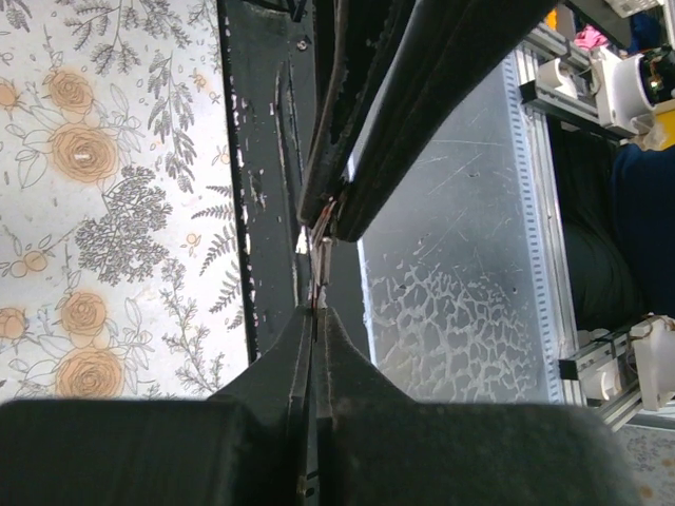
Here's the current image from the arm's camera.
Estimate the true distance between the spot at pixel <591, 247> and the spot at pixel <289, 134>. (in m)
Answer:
0.674 m
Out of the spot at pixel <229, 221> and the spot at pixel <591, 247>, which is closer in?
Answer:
the spot at pixel <229, 221>
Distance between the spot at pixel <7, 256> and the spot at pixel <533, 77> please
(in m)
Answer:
0.769 m
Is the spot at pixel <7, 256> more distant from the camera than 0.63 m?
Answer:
no
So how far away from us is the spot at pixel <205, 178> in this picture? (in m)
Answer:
0.349 m
